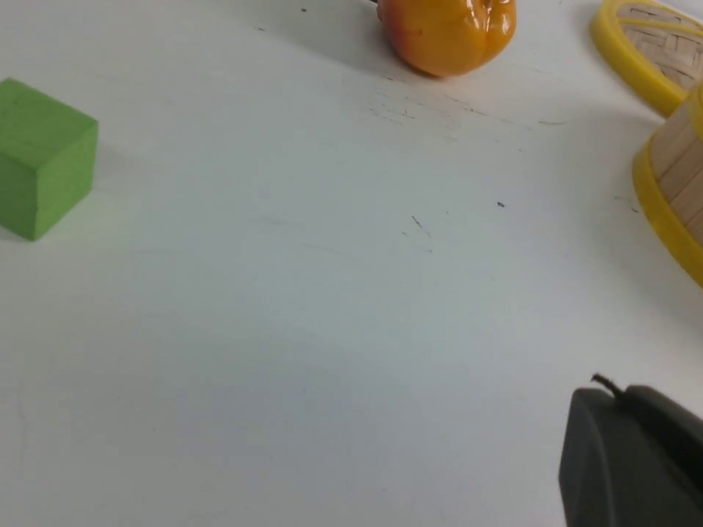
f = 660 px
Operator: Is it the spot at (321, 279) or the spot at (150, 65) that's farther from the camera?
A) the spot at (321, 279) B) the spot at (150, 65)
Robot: B
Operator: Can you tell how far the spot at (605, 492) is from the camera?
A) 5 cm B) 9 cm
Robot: B
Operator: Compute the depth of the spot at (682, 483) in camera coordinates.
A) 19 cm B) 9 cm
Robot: B
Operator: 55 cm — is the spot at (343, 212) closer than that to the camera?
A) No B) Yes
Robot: B
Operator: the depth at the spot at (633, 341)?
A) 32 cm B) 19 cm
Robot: A
